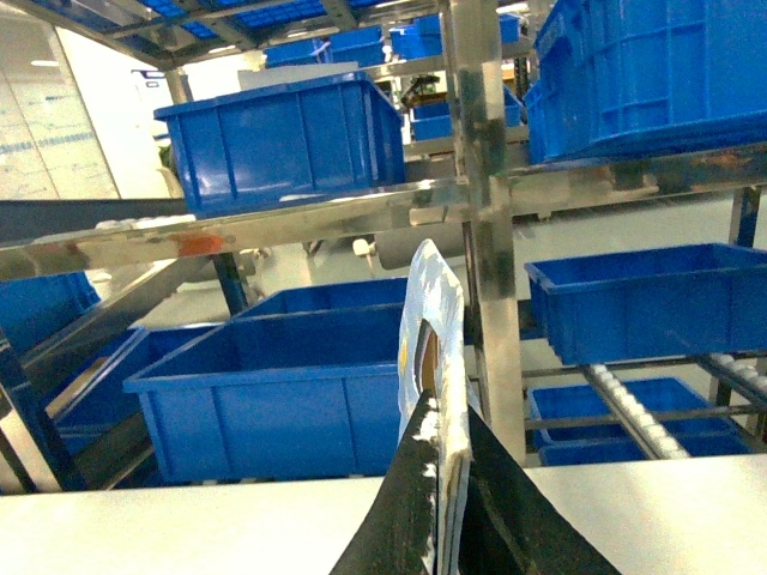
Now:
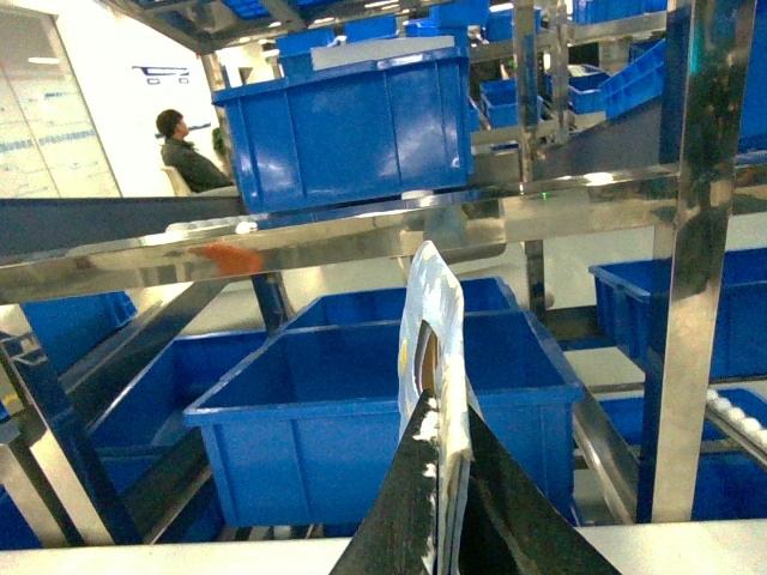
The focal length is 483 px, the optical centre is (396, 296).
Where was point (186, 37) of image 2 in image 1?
[147, 56]
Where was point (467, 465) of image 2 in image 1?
on the gripper
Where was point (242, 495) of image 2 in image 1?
[174, 453]
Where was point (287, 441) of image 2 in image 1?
[208, 405]
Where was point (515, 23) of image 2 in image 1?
[444, 42]
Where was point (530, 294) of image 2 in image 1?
[469, 289]
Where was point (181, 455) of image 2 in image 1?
[135, 426]
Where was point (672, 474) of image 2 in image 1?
[502, 427]
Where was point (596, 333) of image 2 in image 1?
[531, 324]
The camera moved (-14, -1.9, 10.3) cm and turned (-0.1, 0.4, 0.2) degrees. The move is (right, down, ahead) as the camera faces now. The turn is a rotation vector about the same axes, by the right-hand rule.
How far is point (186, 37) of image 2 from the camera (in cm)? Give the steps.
Match in image 1: (147, 56)
Lens distortion: small
Without the rotation = (147, 56) rotated by (0.1, -0.4, -0.2) degrees = (142, 55)
Shift in x = 142 - 186 = -44 px
Pixels from centre = 142 - 396 = -254 px
Depth = (focal length × move right - pixels from centre × move ahead) / shift = (483 × (-14) - (-254) × 10.3) / (-44) = (-6762 - (-2616.2)) / (-44) = -4145.8 / (-44) = 94.2 cm
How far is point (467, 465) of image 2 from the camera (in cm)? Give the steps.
Match in image 1: it moves with the camera, so can't triangulate
Depth ≈ 7.5 cm
